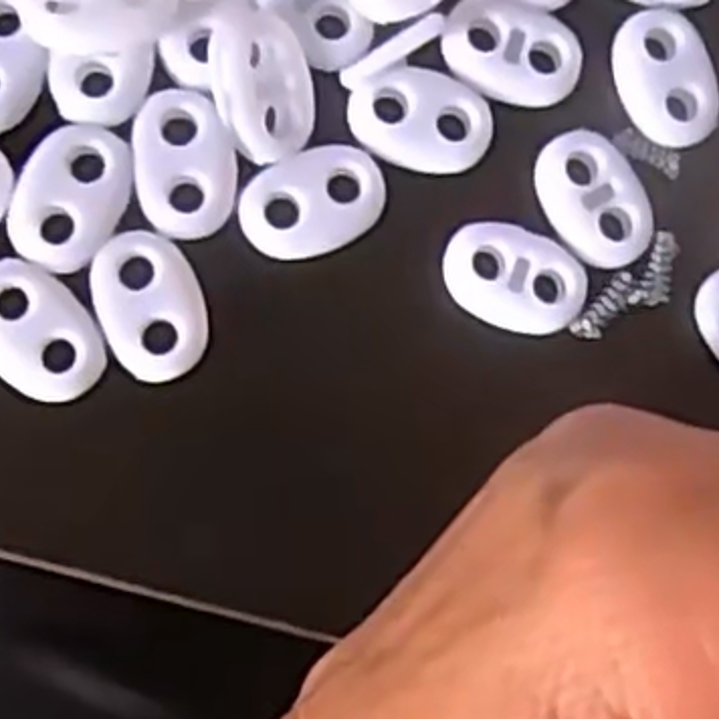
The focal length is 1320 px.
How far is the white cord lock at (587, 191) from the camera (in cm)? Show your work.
Endpoints: (555, 136), (632, 263)
Real span ~ 2.4 cm
Apparent span = sqrt((632 - 555)**2 + (263 - 136)**2) = 149 px
Distance = focal length * real span / apparent span = 1320 * 2.4 / 149 = 21.3 cm
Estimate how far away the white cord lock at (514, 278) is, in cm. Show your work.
Endpoints: (443, 278), (587, 278)
Real span ~ 2.3 cm
Apparent span = 587 - 443 = 144 px
Distance = focal length * real span / apparent span = 1320 * 2.3 / 144 = 21.1 cm
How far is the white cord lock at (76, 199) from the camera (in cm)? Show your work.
Endpoints: (104, 128), (37, 263)
Real span ~ 2.2 cm
Apparent span = sqrt((104 - 37)**2 + (263 - 128)**2) = 151 px
Distance = focal length * real span / apparent span = 1320 * 2.2 / 151 = 19.2 cm
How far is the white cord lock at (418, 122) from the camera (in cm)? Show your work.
Endpoints: (347, 122), (493, 122)
Real span ~ 2.3 cm
Apparent span = 493 - 347 = 146 px
Distance = focal length * real span / apparent span = 1320 * 2.3 / 146 = 20.8 cm
